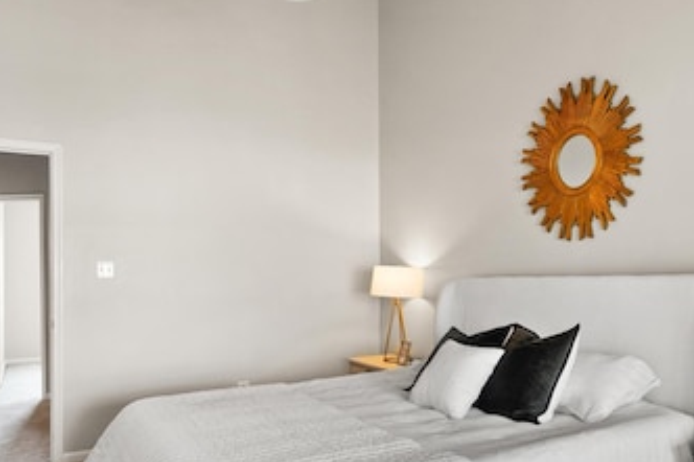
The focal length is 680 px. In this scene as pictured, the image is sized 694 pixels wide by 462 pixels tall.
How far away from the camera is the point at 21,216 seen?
9.94 m

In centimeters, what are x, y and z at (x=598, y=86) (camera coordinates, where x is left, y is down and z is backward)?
(-133, -76, -349)

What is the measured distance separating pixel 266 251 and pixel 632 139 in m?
2.68

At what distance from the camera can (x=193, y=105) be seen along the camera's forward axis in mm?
4784

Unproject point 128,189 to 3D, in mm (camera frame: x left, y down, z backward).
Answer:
(1374, -254, -4579)

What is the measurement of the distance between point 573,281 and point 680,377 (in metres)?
0.76

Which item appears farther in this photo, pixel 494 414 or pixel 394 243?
pixel 394 243

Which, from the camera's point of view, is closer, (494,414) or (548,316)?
(494,414)

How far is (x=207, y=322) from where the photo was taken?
4.74 metres

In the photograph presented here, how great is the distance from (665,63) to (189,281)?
3216 millimetres

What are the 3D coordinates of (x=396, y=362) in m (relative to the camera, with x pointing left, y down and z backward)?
(-0.34, 0.90, -4.57)

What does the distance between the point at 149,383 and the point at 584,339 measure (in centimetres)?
282

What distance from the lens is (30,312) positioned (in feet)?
32.1

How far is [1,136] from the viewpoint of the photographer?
4.27 metres

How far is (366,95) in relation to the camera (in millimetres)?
5382

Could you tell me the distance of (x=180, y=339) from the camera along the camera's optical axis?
4.66 m

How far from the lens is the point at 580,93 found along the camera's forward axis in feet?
11.8

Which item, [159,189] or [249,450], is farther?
[159,189]

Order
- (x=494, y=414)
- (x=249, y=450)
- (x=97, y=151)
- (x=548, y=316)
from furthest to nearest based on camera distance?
(x=97, y=151)
(x=548, y=316)
(x=494, y=414)
(x=249, y=450)

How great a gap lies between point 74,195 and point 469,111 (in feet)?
8.26

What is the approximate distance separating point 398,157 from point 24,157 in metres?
4.05

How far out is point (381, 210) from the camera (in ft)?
17.5

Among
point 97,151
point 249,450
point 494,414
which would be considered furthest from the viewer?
point 97,151
